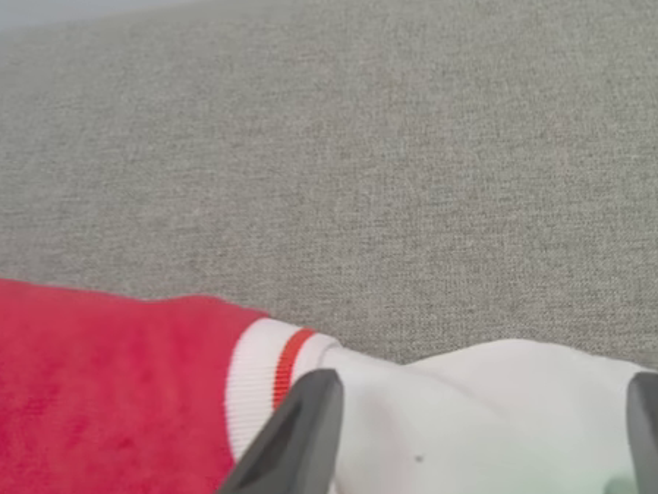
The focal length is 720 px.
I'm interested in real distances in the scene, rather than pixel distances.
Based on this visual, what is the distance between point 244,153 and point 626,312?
141mm

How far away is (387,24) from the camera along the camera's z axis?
0.305m

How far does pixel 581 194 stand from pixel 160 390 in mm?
133

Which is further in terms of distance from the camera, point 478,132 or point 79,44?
point 79,44

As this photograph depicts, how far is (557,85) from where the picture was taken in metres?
0.251

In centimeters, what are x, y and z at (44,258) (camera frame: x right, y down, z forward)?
(-8.7, 0.4, 24.8)

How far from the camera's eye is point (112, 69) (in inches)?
12.65

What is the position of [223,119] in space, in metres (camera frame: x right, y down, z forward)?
(-0.037, -0.046, 0.277)

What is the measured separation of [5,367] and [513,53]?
7.73 inches

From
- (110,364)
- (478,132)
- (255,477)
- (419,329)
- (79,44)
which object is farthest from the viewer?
(79,44)

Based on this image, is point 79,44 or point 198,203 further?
point 79,44

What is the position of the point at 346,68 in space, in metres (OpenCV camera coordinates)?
(0.008, -0.069, 0.284)

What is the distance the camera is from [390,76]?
0.273 metres

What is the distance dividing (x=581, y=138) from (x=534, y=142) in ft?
0.051

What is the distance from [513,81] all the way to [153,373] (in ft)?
0.542

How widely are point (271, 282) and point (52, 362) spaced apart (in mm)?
67

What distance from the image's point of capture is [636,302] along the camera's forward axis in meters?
0.186

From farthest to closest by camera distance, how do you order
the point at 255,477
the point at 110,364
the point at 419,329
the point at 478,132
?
the point at 478,132 → the point at 419,329 → the point at 110,364 → the point at 255,477

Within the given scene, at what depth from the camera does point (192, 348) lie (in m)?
0.160

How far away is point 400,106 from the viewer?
260 millimetres

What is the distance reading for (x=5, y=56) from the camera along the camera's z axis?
357mm

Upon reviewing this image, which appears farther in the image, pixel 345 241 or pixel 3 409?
pixel 345 241

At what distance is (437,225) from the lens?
21.9cm
